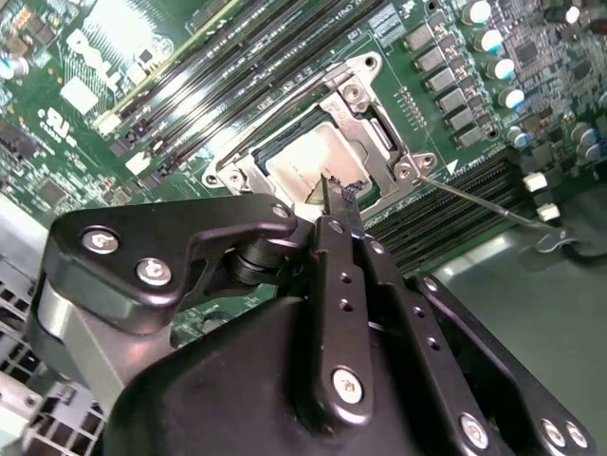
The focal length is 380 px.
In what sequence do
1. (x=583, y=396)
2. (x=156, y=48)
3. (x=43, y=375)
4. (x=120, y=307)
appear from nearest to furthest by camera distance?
(x=120, y=307) < (x=583, y=396) < (x=156, y=48) < (x=43, y=375)

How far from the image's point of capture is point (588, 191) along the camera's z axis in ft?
0.640

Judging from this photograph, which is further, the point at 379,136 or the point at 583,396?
the point at 379,136

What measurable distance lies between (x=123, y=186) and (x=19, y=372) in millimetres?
128

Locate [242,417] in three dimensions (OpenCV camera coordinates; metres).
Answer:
(-0.009, 0.030, 0.058)

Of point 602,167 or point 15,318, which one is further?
point 15,318

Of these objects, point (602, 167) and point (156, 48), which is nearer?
point (156, 48)

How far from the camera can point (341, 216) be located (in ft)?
0.457

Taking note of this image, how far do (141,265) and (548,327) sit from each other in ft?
0.554

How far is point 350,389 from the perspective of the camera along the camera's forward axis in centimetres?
6.3

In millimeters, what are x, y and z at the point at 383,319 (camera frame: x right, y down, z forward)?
(21, 24, 96)

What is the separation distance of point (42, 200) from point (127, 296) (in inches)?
6.86

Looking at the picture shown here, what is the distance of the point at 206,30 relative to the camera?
0.155m

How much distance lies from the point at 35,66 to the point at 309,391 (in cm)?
18.5

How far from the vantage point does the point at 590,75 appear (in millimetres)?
167

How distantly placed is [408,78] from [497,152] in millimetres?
60

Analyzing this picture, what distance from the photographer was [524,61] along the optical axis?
16.4 centimetres

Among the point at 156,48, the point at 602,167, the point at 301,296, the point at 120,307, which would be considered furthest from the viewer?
the point at 602,167

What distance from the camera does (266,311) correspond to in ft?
0.267

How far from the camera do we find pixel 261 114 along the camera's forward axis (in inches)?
6.83

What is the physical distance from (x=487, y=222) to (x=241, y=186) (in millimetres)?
134

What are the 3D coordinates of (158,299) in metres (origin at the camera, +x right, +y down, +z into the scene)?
(-0.026, 0.013, 0.067)

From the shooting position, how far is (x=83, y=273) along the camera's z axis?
6.6cm
